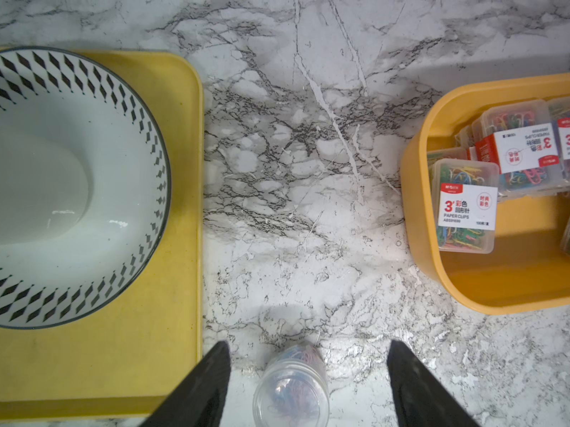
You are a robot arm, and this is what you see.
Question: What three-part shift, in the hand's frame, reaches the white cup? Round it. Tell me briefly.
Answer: Travel 0.19 metres to the left, 0.03 metres up and 0.08 metres forward.

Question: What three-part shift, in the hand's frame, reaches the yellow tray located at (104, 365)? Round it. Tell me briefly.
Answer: Travel 0.18 metres to the left, 0.12 metres down and 0.07 metres forward.

